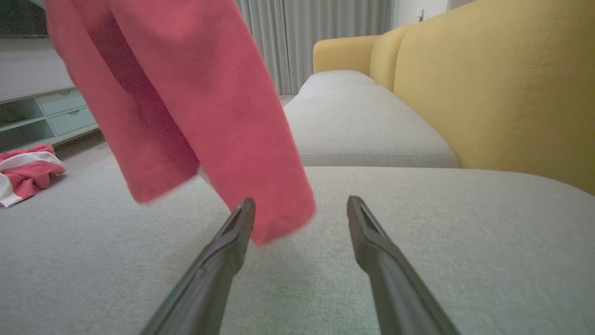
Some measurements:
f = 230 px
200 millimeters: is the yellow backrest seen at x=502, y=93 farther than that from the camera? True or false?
True
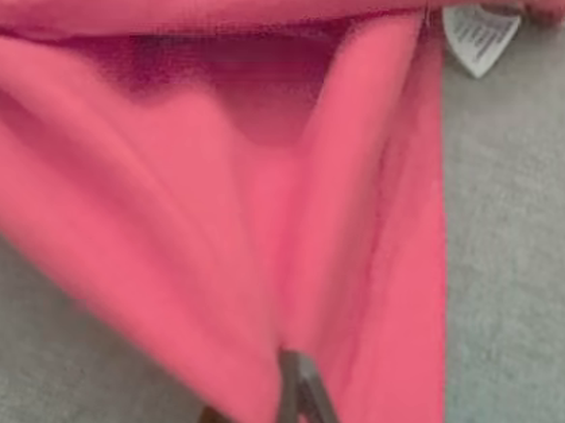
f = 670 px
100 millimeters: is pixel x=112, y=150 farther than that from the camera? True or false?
True
